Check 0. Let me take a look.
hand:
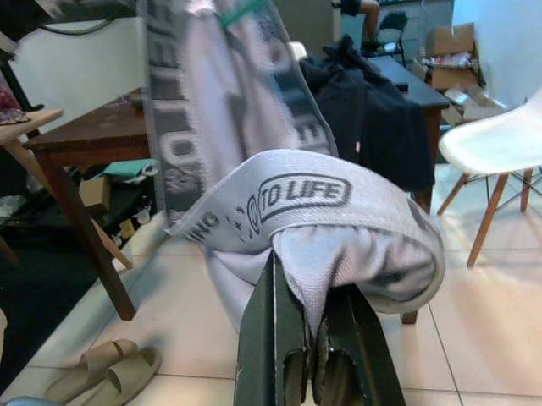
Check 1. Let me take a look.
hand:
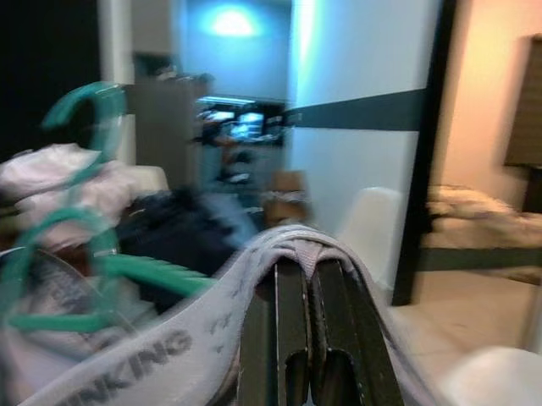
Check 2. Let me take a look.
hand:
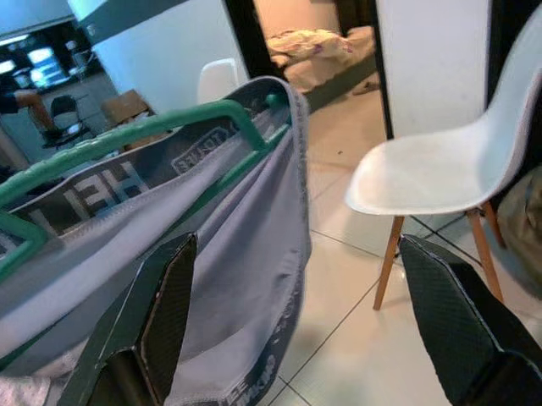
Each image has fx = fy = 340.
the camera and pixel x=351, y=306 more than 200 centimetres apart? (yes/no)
No.
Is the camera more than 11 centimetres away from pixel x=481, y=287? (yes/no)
No.
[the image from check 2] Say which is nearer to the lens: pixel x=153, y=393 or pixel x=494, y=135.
Pixel x=153, y=393.
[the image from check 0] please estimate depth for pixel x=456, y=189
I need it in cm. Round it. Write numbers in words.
One hundred thirty centimetres.
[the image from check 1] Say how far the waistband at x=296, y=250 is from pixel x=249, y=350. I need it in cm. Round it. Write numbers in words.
Three centimetres.
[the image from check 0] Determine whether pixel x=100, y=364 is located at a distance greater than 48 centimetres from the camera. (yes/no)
Yes.
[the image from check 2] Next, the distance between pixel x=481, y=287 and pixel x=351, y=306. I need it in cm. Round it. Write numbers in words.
One hundred three centimetres.
